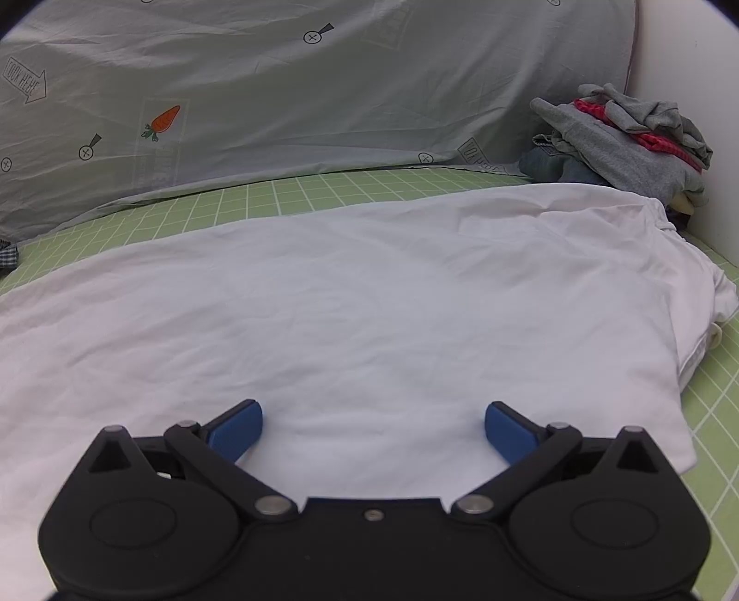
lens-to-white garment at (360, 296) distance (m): 0.205
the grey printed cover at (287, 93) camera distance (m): 0.444
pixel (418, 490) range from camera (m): 0.118
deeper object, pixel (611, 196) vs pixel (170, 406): pixel (611, 196)
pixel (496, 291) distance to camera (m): 0.211
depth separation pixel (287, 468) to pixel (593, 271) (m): 0.086
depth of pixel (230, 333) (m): 0.173
